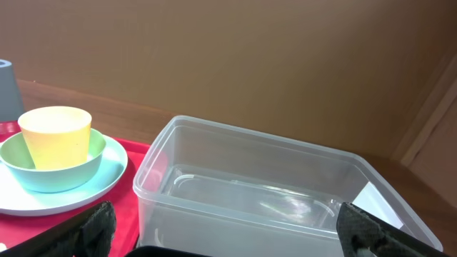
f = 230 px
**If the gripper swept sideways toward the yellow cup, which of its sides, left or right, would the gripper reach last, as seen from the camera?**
Left.

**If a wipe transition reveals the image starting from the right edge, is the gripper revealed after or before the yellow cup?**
Before.

